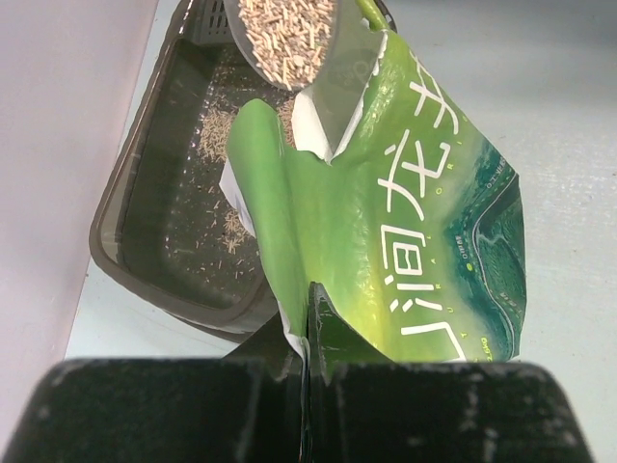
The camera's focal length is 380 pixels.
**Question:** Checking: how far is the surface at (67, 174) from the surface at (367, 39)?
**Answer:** approximately 48.2 centimeters

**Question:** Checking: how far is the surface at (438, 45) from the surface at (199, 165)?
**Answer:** approximately 30.4 centimeters

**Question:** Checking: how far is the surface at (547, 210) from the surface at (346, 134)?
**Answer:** approximately 24.9 centimeters

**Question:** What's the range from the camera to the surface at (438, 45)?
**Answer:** approximately 37.5 centimeters

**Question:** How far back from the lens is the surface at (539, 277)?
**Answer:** approximately 32.1 centimeters

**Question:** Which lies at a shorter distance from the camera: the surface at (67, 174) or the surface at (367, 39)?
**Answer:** the surface at (367, 39)

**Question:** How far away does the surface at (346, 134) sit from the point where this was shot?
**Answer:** approximately 16.3 centimeters

